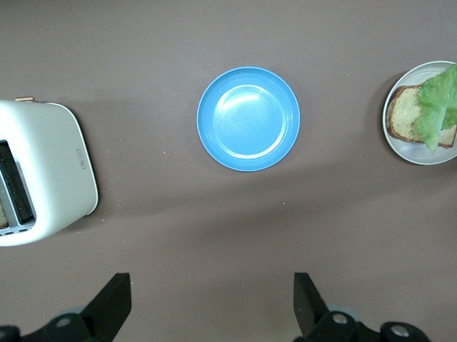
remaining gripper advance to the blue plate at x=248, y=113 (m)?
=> 0.395 m
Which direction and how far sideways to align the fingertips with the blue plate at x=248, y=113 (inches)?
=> right: 1.7 in
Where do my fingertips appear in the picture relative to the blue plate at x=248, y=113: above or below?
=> below
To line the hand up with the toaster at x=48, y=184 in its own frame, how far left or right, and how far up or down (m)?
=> left: 0.271 m, up: 0.023 m
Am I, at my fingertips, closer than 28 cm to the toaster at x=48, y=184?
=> no
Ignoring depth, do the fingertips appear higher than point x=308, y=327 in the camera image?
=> yes
